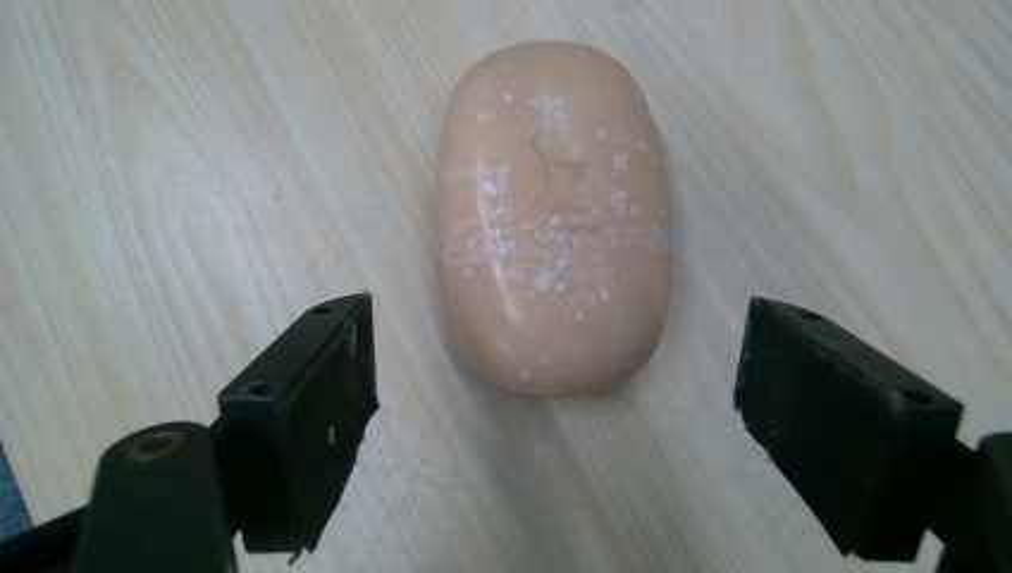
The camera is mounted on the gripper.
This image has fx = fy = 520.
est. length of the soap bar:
8.9 cm
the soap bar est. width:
5.6 cm
